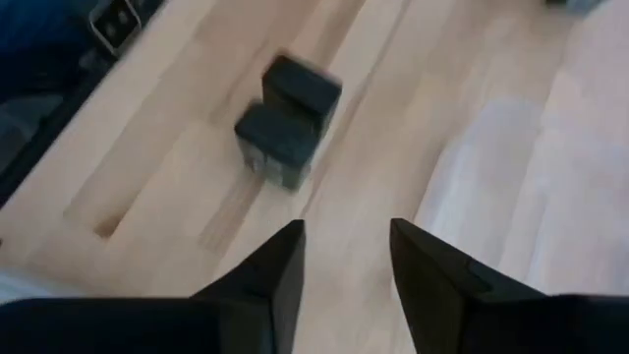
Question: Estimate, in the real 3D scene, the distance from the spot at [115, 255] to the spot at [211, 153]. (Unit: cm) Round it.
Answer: ~12 cm

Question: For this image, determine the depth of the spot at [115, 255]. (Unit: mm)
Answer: ~265 mm

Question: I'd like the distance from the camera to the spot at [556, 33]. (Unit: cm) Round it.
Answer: ~38 cm

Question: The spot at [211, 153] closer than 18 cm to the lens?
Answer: nope

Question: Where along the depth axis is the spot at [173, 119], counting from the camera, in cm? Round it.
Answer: ~30 cm

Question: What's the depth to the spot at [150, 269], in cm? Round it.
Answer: ~27 cm

